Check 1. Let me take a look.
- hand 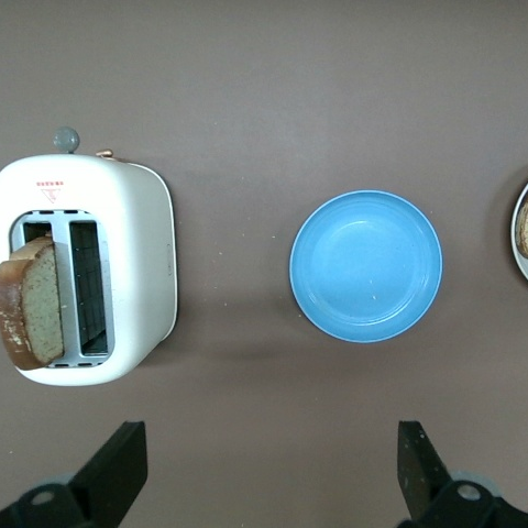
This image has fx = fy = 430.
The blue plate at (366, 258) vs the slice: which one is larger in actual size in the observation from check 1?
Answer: the blue plate
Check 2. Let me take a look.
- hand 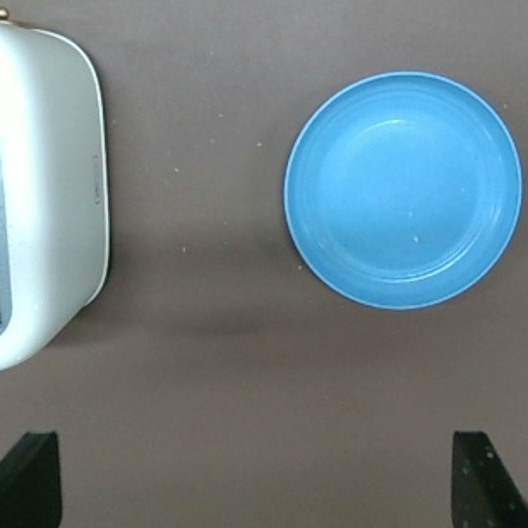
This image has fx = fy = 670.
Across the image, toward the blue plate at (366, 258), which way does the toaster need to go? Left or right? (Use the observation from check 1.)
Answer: right
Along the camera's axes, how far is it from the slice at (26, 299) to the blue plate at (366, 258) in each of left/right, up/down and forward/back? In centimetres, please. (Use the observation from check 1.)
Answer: 31.2 cm right, 3.8 cm up and 21.9 cm forward
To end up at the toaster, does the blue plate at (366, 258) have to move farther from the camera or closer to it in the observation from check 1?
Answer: closer
